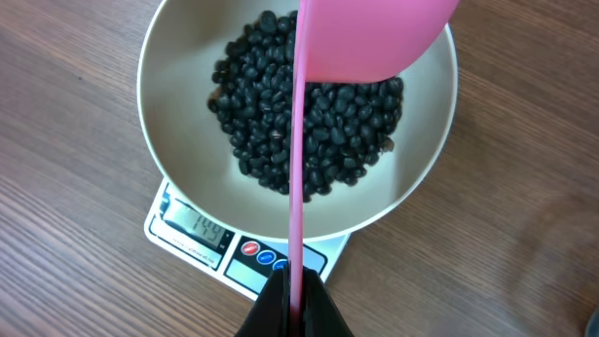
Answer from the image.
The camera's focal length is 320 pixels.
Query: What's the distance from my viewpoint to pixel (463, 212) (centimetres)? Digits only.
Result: 25.3
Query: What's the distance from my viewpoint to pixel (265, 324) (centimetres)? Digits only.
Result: 6.2
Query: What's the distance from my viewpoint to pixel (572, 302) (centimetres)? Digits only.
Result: 24.3
